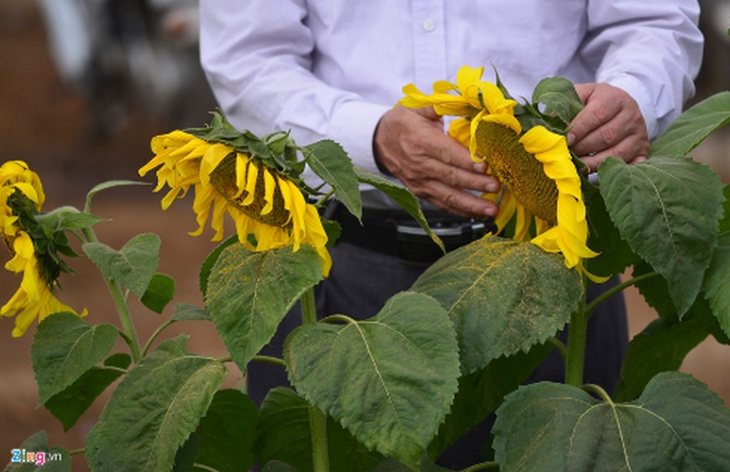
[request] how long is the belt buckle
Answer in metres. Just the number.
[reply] 0.11
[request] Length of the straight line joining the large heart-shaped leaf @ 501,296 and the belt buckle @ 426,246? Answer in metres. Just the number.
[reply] 0.52
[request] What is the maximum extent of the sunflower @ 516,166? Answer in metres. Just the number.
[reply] 0.23
